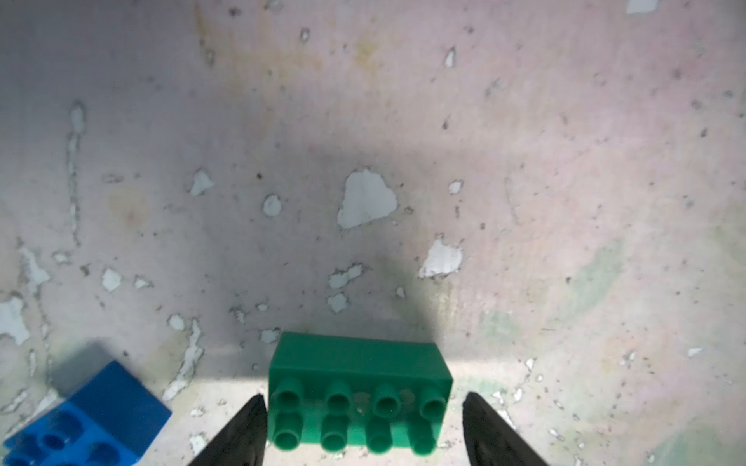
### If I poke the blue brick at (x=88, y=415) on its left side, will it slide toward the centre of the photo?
Yes.

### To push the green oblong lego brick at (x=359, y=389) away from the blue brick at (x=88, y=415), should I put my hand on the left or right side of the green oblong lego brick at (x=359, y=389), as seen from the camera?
Left.

